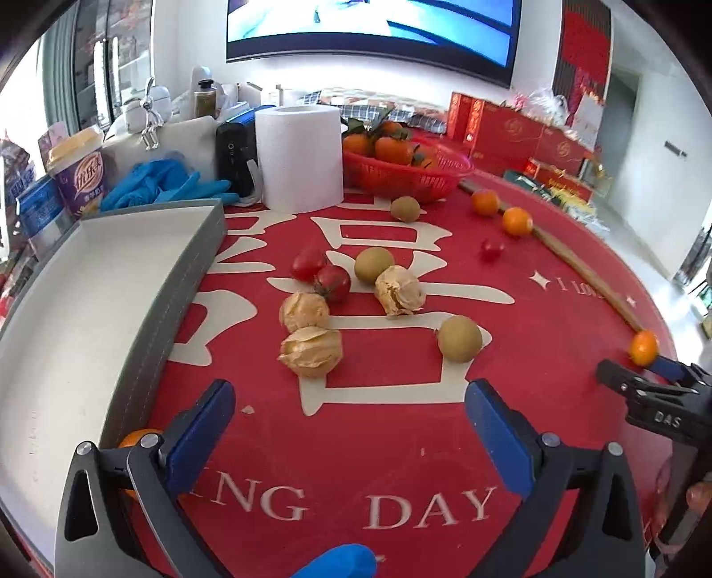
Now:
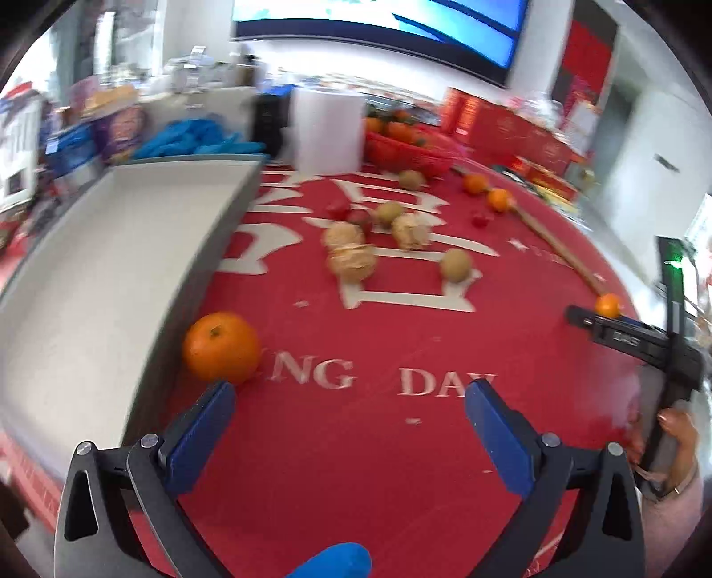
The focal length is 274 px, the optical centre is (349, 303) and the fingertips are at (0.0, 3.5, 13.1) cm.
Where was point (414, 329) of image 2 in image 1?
[392, 438]
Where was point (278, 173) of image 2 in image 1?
[249, 215]
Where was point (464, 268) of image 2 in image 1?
[466, 341]
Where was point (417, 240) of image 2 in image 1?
[403, 305]
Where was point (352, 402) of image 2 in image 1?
[304, 537]
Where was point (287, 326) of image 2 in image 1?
[230, 440]
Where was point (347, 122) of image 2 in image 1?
[322, 145]
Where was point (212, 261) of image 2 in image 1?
[160, 346]
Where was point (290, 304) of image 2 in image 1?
[235, 410]
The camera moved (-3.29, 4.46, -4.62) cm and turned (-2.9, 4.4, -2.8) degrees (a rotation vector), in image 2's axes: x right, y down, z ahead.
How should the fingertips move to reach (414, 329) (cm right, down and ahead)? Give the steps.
Same point in image 1: (392, 438)
Lens distortion: too large to triangulate
Depth ≈ 17.1 cm
Right of the camera = (x − centre x) × depth ÷ focal length = (414 − 349) × 17.1 ÷ 274 = 4.1 cm
Down from the camera = (y − centre y) × depth ÷ focal length = (329 − 303) × 17.1 ÷ 274 = 1.6 cm
From the fingertips = (right, down, depth) − fingertips = (4.1, 1.6, 17.1) − (0.0, 3.5, 13.1) = (4.1, -1.9, 4.0) cm
Between the fingers? no
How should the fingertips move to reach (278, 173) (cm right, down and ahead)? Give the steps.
Same point in image 1: (249, 215)
Lens distortion: significant, but it mostly cancels in the depth
Without the rotation = (249, 215) rotated by (2.9, -4.4, 2.8) degrees = (227, 191)
Parallax in x = 227 − 278 = -51 px
Pixels from centre = 227 − 349 = -122 px
Depth = (focal length × move right − pixels from centre × move ahead) ÷ parallax = (274 × (-3.29) − (-122) × (-4.62)) ÷ (-51) = (-901.46 − 563.64) ÷ (-51) = -1465.1 ÷ (-51) = 28.7 cm
Right of the camera ≈ -8.2 cm
Down from the camera ≈ -15.3 cm
From the fingertips = (right, down, depth) − fingertips = (-8.2, -15.3, 28.7) − (0.0, 3.5, 13.1) = (-8.2, -18.8, 15.6) cm
Between the fingers? no
